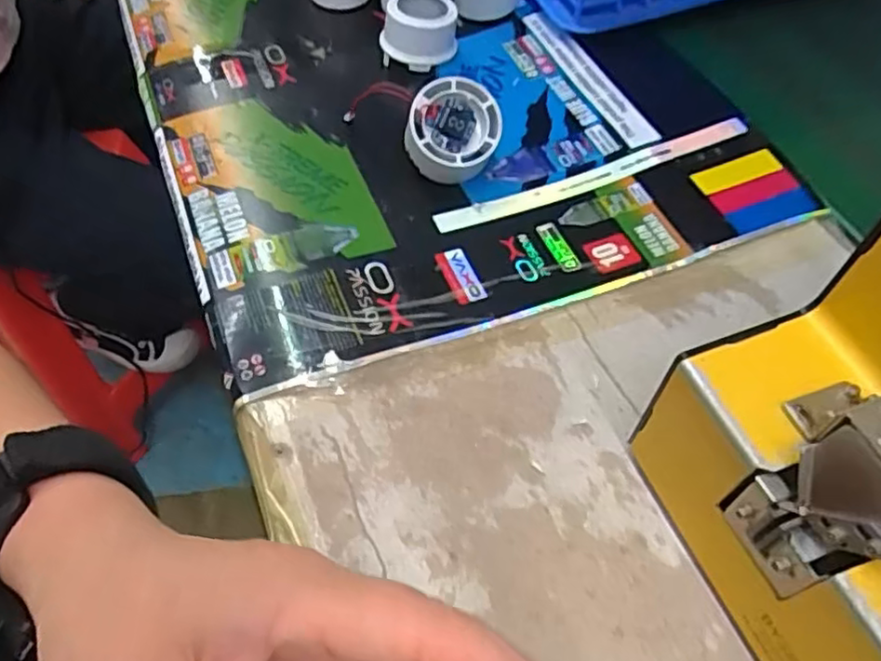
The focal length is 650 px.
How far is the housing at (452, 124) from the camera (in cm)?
38.0
